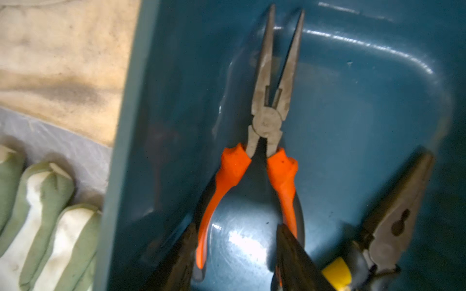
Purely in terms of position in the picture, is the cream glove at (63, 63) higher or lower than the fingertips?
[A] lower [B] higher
B
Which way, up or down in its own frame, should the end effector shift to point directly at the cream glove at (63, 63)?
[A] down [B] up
B
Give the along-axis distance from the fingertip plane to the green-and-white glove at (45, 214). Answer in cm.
1.8 cm.
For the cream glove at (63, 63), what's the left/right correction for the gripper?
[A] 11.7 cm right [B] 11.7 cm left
B
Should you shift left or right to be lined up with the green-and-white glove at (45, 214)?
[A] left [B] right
A
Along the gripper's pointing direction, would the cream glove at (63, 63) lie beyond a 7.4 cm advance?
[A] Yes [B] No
B
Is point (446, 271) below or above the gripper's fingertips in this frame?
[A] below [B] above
A
